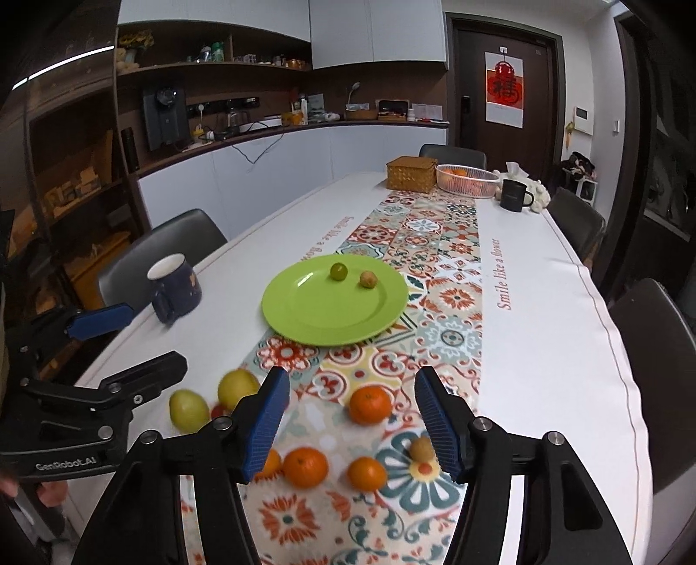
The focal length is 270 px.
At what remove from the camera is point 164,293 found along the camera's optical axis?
359 mm

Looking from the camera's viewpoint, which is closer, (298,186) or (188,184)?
(188,184)

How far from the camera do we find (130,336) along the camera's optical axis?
36.2 centimetres

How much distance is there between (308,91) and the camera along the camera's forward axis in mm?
1840

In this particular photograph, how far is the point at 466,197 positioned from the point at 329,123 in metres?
1.441

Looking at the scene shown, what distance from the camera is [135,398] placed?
88 millimetres

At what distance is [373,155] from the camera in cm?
180.4

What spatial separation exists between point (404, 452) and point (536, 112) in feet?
8.286

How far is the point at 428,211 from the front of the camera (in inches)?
27.90

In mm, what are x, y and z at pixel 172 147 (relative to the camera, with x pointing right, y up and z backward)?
(-975, 827, -1046)

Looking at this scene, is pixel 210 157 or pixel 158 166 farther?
pixel 210 157

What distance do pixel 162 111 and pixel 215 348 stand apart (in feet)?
4.552

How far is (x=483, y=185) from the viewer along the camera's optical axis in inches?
31.45

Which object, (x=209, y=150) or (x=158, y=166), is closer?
(x=158, y=166)

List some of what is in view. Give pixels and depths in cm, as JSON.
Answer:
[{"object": "patterned runner", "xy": [439, 265], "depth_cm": 48.1}, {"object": "dark blue mug", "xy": [175, 288], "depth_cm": 36.8}, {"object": "small brownish fruit", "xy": [421, 448], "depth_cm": 20.6}, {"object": "woven box", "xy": [410, 174], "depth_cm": 83.5}, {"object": "black mug", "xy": [513, 196], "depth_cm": 70.9}, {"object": "green plate", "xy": [305, 312], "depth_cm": 38.7}]

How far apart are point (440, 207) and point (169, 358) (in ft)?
2.531

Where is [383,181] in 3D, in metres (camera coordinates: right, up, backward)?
(0.125, 0.473, -0.999)

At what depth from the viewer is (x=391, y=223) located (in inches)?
25.43
